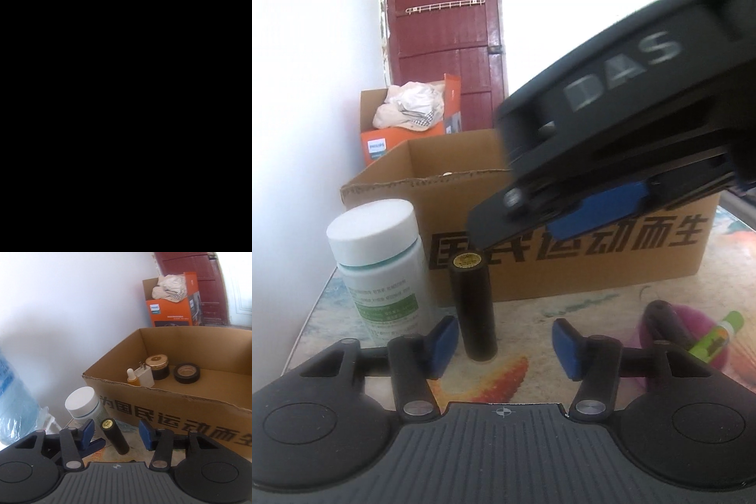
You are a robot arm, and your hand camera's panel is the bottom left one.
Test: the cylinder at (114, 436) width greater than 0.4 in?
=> yep
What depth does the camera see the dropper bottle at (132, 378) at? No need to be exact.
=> 10 in
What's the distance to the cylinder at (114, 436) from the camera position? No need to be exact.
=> 8 in
